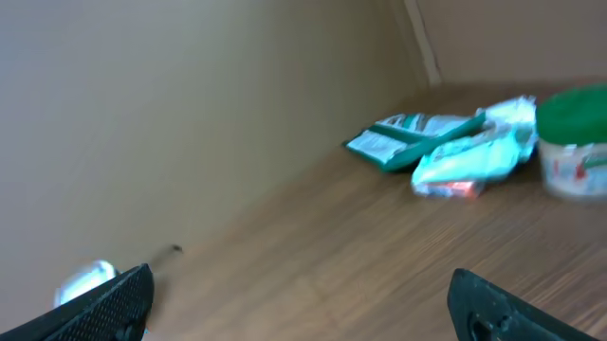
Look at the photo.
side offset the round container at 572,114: right 0.24 m
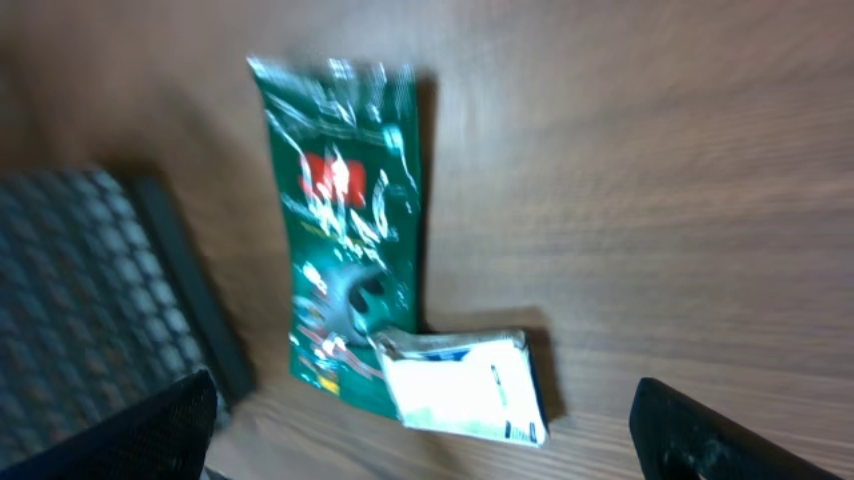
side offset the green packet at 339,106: left 0.06 m
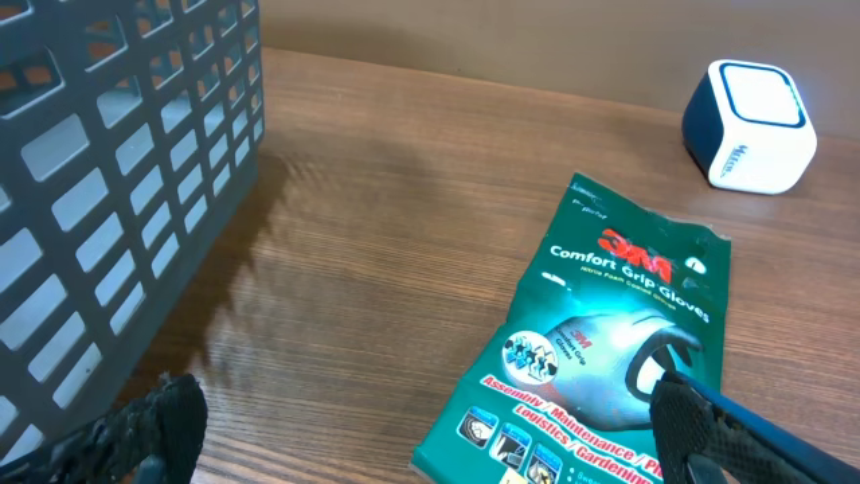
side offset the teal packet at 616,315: right 0.12 m
